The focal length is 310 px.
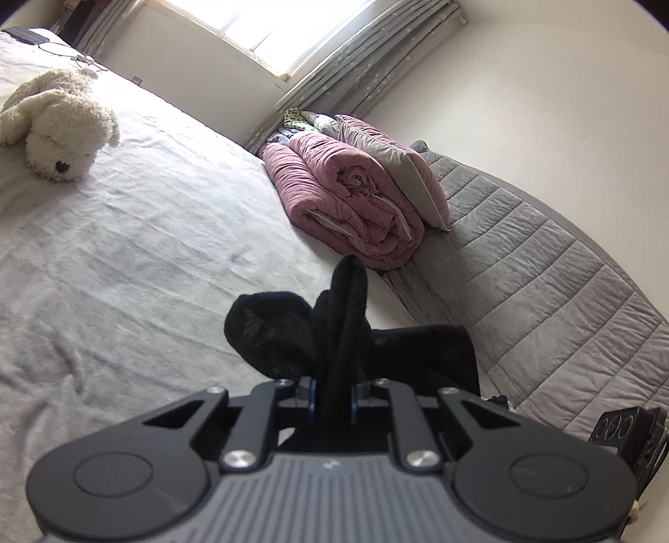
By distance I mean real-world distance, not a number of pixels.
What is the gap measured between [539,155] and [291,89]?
5.935 ft

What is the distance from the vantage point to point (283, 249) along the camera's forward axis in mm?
670

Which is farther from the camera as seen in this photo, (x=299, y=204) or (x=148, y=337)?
(x=299, y=204)

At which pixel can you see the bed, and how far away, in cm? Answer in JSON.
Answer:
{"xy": [146, 234], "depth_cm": 36.1}

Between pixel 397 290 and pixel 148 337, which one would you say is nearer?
pixel 148 337

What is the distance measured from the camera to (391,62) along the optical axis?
1.992 meters

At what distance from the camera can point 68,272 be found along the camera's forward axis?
22.0 cm

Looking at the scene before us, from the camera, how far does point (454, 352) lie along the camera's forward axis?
0.234 metres

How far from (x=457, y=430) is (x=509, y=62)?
231.0 centimetres

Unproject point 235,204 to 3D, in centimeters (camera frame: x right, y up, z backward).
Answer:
(-22.5, 21.3, -69.3)

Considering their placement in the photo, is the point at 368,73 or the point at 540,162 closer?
the point at 540,162

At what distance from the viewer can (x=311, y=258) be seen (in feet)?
2.557

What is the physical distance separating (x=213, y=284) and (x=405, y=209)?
0.840 m

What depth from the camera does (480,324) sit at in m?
0.877

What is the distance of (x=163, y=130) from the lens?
716 millimetres

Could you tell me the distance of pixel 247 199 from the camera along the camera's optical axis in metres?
0.784

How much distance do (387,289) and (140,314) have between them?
0.883 metres

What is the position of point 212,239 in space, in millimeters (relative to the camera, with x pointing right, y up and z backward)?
(-194, 89, -482)
